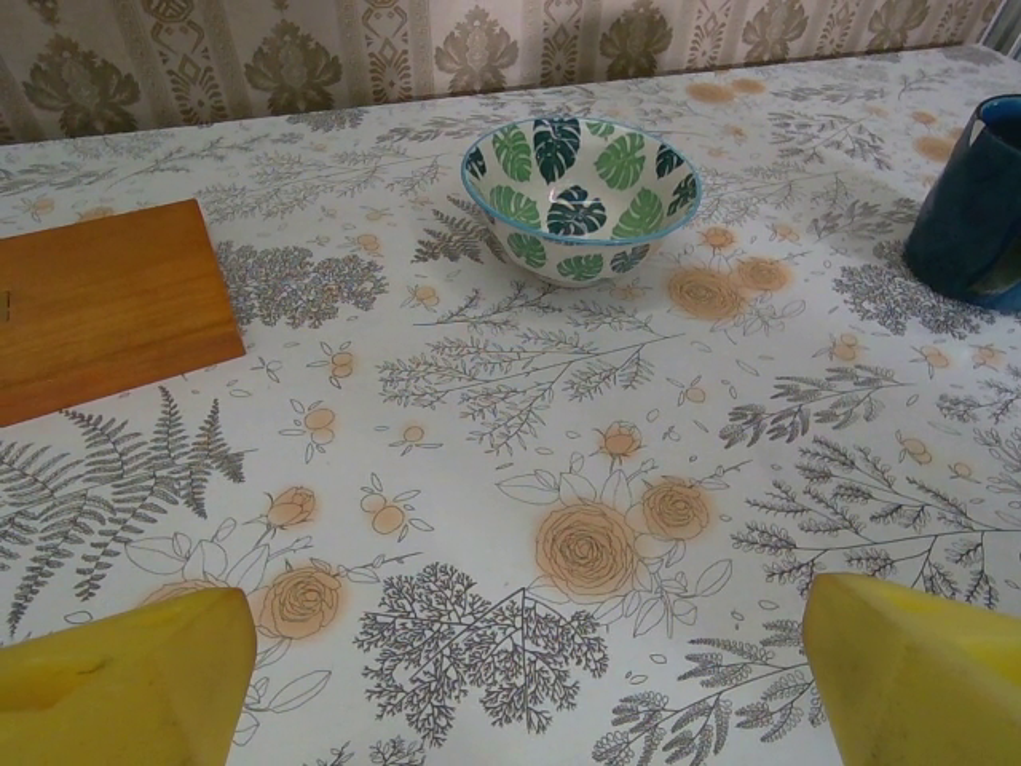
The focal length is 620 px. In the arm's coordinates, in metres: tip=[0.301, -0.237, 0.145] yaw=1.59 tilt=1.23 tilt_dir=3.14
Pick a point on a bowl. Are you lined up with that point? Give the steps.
Bowl: at (581, 193)
Spot straight below the gripper: below the image
Gap right in the image ~ 0.043 m
Gap up in the image ~ 0.300 m
Image right, in the arm's axes = (cos(yaw), sin(yaw)) = (cos(1.59), sin(1.59)) = (-0.019, 1.000)
Image up, in the arm's axes = (-sin(yaw), cos(yaw)) = (-1.000, -0.019)
Move = gap right * image right + gap up * image up = 0.043 * (-0.019, 1.000) + 0.300 * (-1.000, -0.019) = (-0.301, 0.037) m
New position = tip + move = (0.301, -0.237) + (-0.301, 0.037) = (0.000, -0.200) m
Distance to move = sqrt((-0.301)**2 + 0.037**2) = 0.303 m
Lined up (within 0.02 m)? 0.303 >= 0.02, so no
